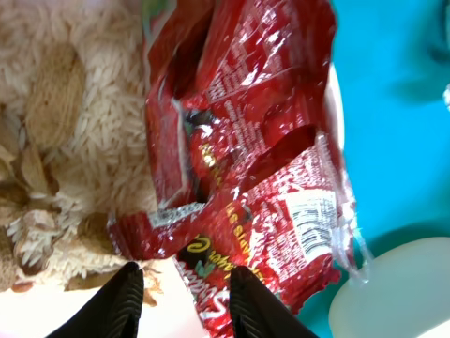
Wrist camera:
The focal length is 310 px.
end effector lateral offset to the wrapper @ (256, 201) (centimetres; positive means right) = 2
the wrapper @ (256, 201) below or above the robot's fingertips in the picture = above
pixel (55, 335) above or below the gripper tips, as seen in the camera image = below
